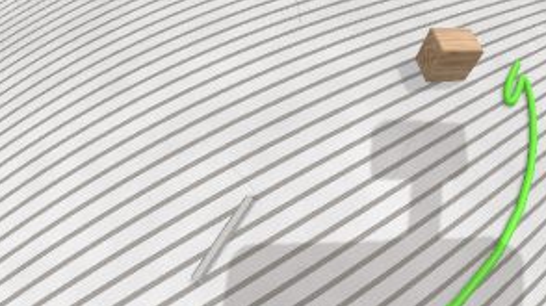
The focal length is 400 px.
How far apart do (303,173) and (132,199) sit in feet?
0.29

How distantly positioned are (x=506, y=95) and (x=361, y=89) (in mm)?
98

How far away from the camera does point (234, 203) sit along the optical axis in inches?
7.62

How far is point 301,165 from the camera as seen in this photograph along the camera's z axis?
0.20 meters

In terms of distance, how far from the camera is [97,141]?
20.9cm

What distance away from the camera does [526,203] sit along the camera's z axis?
19.7 centimetres

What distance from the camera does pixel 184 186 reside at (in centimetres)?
19.7

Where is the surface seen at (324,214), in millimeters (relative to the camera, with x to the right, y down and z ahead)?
(25, 30, 191)

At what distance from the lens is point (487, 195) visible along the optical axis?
19.8 centimetres

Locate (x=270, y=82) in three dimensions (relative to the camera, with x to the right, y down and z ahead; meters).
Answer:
(-0.002, -0.041, 0.229)

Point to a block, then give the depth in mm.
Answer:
(448, 54), 209 mm

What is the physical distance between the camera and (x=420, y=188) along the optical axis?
199mm

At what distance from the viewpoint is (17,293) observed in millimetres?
169
